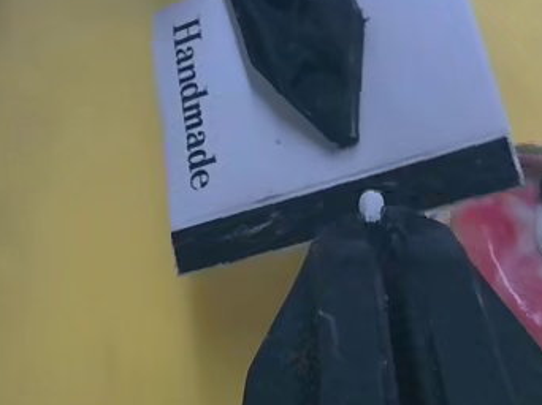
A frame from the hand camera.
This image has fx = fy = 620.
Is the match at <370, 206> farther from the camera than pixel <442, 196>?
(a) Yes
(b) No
b
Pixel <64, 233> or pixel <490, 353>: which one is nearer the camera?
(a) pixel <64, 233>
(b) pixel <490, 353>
b
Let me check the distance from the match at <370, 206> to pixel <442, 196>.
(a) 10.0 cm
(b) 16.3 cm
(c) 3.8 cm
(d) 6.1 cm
c
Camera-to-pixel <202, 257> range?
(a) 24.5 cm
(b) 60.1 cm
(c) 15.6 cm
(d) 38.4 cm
c
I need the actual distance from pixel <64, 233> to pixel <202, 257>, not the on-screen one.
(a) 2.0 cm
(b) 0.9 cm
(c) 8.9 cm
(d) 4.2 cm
c
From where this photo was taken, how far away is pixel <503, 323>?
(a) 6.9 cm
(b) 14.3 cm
a
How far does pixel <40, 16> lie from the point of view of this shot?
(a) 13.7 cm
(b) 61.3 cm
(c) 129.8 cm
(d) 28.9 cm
d
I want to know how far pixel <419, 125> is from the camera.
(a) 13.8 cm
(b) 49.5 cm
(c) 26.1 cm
a
